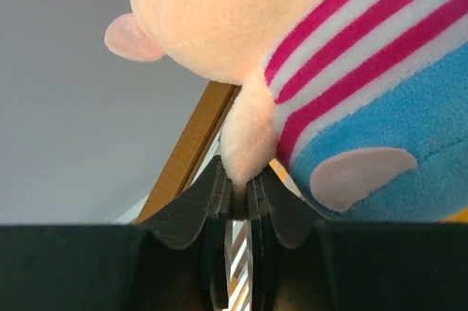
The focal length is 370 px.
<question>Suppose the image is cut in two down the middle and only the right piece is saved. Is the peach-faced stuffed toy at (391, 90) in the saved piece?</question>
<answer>yes</answer>
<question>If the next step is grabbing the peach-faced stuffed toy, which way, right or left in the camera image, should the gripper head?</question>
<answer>right</answer>
